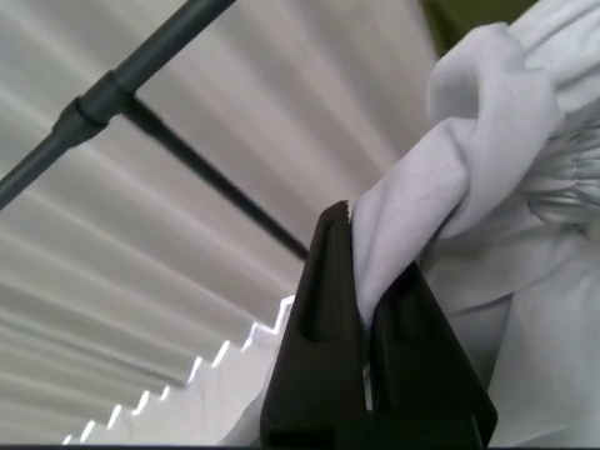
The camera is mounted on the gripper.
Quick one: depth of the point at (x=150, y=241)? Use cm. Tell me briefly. The point at (x=150, y=241) sits 130.2 cm from the camera.
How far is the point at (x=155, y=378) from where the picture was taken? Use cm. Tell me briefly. The point at (x=155, y=378) is at a depth of 178.2 cm.
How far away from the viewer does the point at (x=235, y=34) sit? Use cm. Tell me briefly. The estimated depth of the point at (x=235, y=34) from the camera is 94.4 cm.
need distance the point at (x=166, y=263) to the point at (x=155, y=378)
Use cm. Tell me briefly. From the point at (x=166, y=263) to the point at (x=155, y=378) it is 70.4 cm.
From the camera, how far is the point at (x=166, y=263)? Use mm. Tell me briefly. The point at (x=166, y=263) has a depth from the camera of 1371 mm.
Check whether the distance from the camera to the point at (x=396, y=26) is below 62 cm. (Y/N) N
